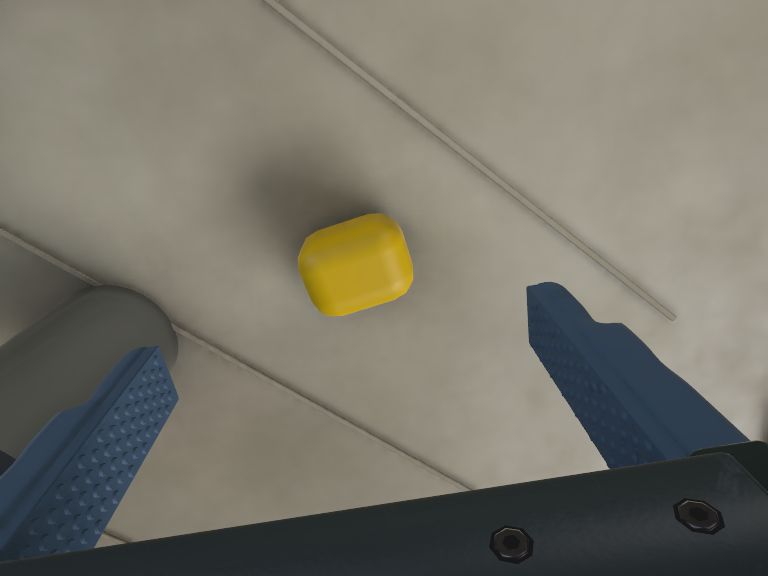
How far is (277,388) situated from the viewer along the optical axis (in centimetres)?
24.4

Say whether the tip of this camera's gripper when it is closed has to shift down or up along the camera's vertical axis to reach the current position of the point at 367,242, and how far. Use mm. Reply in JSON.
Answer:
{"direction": "up", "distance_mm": 34}

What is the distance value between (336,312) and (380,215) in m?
0.042

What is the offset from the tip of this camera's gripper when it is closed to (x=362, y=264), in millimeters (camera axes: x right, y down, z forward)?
(3, -26, 34)

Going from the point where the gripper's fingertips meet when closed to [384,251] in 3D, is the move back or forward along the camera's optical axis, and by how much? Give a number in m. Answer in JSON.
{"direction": "forward", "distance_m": 0.034}

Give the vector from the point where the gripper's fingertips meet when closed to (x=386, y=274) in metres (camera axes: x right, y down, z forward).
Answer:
(0.012, -0.022, 0.037)

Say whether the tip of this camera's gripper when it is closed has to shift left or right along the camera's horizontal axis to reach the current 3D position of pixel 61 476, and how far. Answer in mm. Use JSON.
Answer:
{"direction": "left", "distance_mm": 54}

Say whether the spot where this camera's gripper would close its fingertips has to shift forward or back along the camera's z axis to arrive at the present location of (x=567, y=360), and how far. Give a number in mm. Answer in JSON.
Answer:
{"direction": "back", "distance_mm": 34}

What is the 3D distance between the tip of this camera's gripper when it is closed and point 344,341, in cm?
8.5

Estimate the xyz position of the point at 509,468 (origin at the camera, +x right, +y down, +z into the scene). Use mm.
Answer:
(69, 99, 271)

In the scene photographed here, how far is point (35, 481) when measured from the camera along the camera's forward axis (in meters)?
0.097

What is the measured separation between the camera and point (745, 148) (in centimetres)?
20.8

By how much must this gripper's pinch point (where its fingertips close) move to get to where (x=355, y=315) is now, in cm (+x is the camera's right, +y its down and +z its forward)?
(-0.2, -0.4, 7.9)

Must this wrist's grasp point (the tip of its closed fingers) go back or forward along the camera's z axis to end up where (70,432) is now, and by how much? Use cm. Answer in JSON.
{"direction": "back", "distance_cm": 4.0}

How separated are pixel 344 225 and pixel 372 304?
0.033 meters

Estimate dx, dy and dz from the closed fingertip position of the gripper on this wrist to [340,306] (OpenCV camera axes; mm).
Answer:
(-6, -10, 42)

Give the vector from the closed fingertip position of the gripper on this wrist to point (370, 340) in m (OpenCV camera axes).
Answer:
(0.005, 0.008, 0.085)

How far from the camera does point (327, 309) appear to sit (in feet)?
0.639

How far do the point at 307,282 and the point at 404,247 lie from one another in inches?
1.58

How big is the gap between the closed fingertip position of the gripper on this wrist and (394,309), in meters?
0.081
